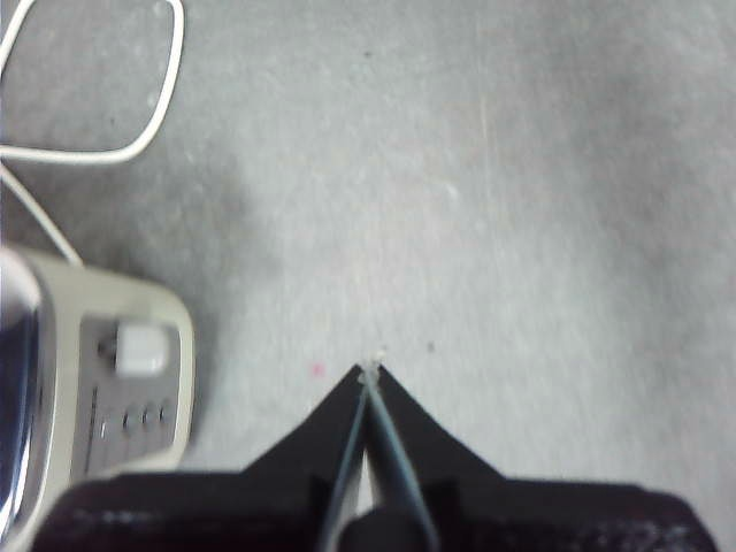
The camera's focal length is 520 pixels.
Q1. fingers to the pale lever how far
Give it in m.
A1. Around 0.182m.

